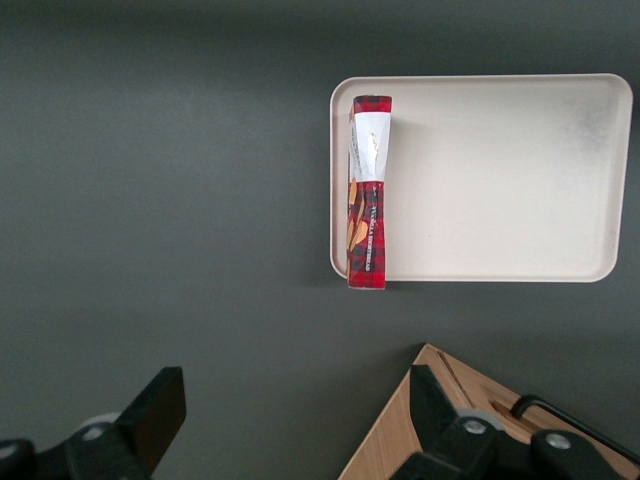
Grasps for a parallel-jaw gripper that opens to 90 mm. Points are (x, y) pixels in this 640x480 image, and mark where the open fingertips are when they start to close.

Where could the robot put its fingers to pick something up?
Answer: [[341, 193], [389, 194]]

